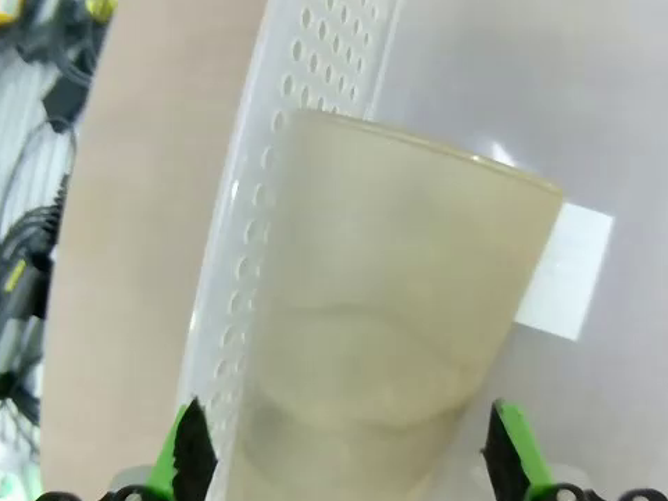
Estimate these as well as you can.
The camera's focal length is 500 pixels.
Between the tan cup at <382, 343> and the white label at <565, 272>, what's the distance?
(A) 6.7 in
(B) 10.8 in
(C) 4.2 in
(C)

Using depth, how far is the point at <338, 461> from the point at <227, 372>?
(A) 3.6 in
(B) 2.0 in
(B)

Checking: how far is the tan cup at <382, 343> from my camera right now?
(A) 10.6 in
(B) 4.9 in
(B)

How much distance separates the camera from the white label at <565, 272>?
(A) 22.9 in
(B) 13.1 in
(C) 7.5 in
(C)

What depth does the camera see the point at <338, 461> at?
(A) 5.2 in
(B) 10.0 in
(C) 2.8 in
(A)

Camera-to-point at <227, 372> range?
(A) 6.4 in
(B) 19.8 in
(C) 13.6 in
(D) 9.4 in
(A)

